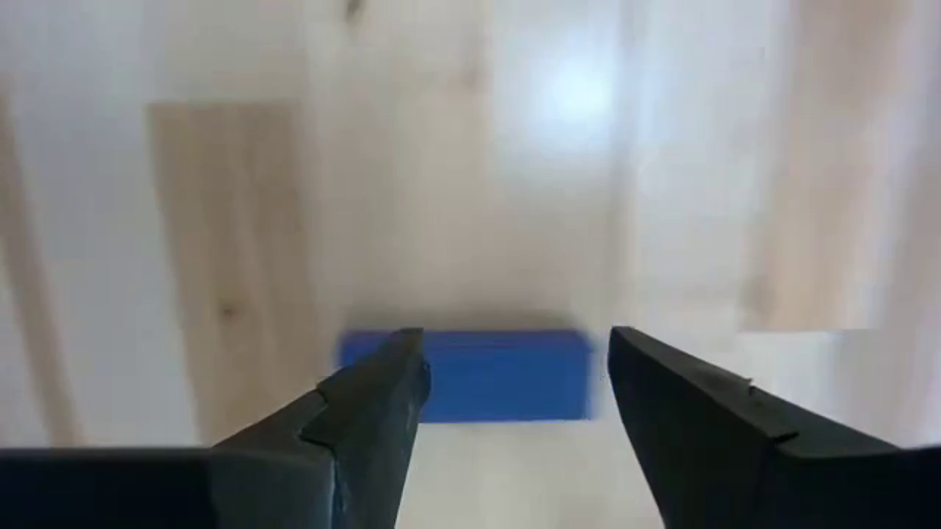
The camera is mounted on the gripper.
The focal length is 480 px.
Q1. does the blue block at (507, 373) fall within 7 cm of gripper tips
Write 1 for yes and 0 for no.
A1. 1

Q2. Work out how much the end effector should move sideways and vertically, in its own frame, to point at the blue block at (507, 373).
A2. left 0.2 cm and down 2.3 cm

